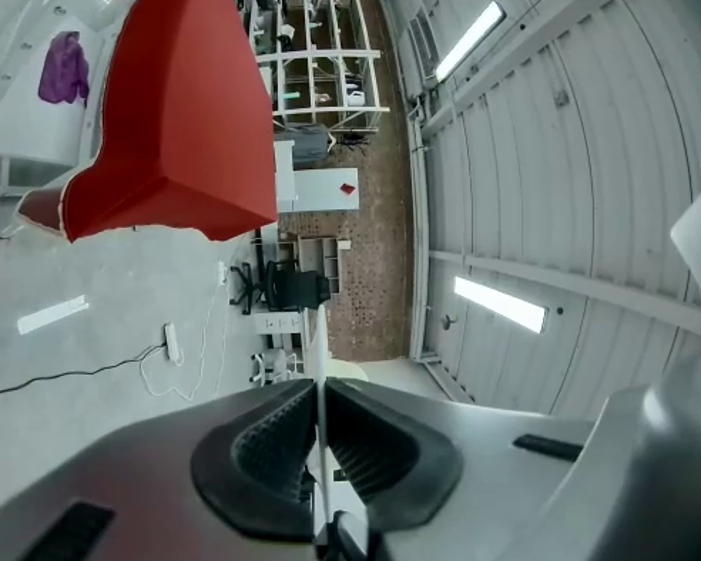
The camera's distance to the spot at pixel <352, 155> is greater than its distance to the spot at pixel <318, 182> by 1.3 feet.
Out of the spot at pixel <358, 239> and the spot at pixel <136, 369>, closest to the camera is the spot at pixel <136, 369>.
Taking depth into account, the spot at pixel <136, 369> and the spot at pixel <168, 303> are 1.5 feet apart.
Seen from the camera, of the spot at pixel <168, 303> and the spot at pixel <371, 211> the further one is the spot at pixel <371, 211>.
